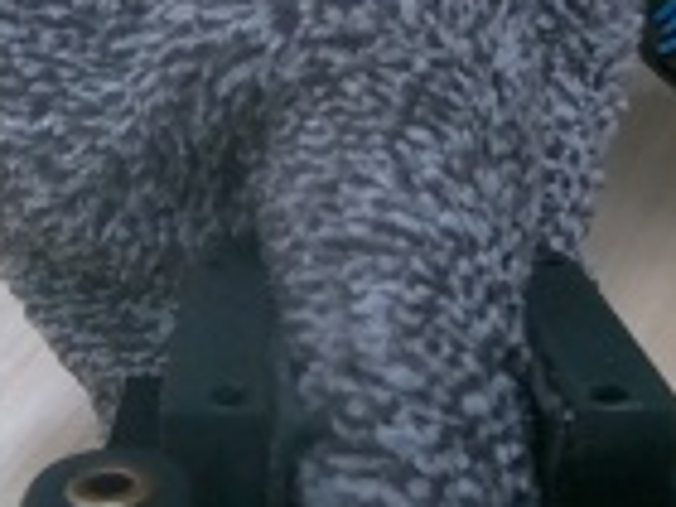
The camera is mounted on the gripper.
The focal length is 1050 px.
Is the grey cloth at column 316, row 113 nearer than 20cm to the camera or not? Yes.
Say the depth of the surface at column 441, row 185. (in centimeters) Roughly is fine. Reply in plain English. From where the picture was taken, the surface at column 441, row 185 is about 9cm away.
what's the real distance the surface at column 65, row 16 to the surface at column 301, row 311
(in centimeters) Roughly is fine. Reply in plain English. A string stretched from the surface at column 65, row 16 to the surface at column 301, row 311 would measure 4cm.
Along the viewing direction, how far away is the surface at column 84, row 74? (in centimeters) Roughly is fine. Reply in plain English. The estimated depth of the surface at column 84, row 74 from the camera is 10cm.
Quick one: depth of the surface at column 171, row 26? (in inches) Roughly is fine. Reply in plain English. The surface at column 171, row 26 sits 4in from the camera.
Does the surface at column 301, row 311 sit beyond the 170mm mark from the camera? No.
